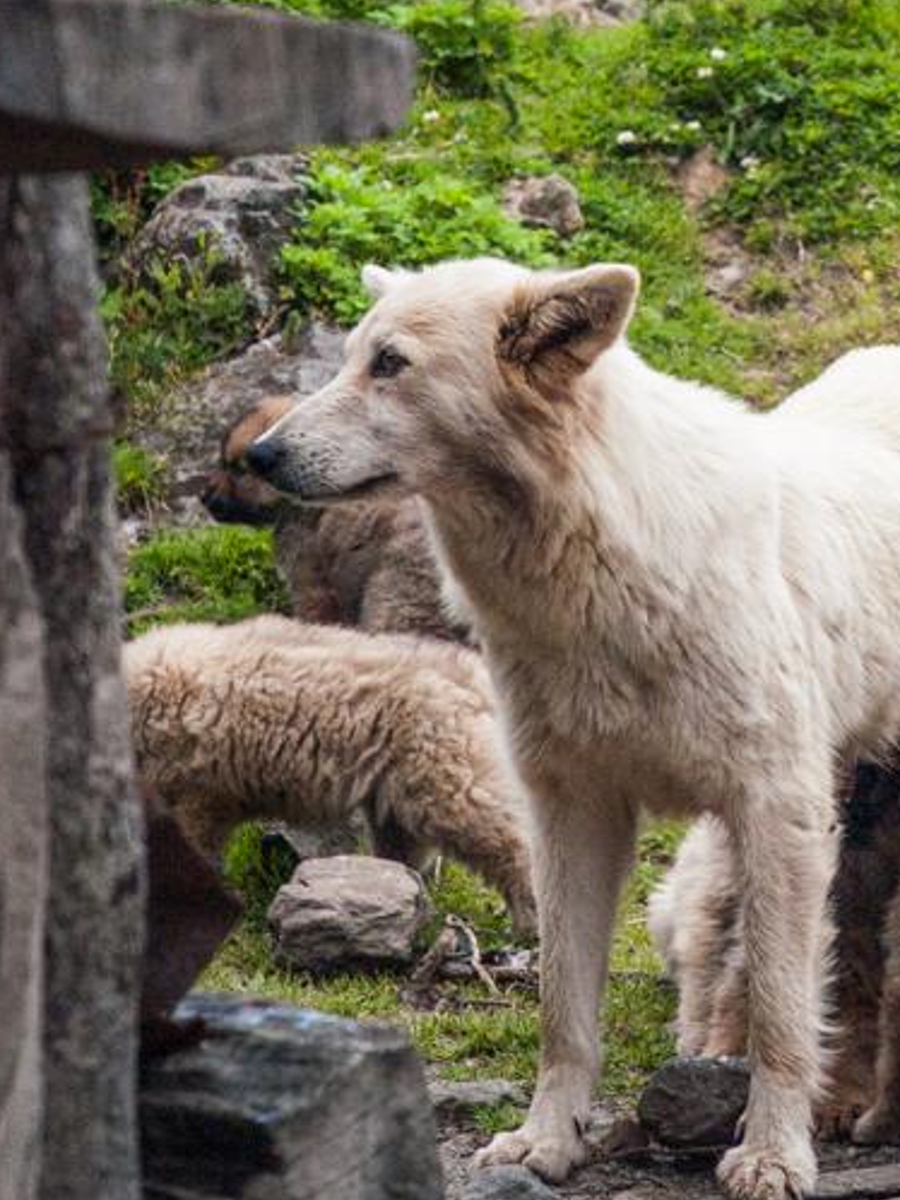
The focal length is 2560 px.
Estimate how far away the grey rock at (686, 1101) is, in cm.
643.4
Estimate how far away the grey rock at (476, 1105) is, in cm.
680.1
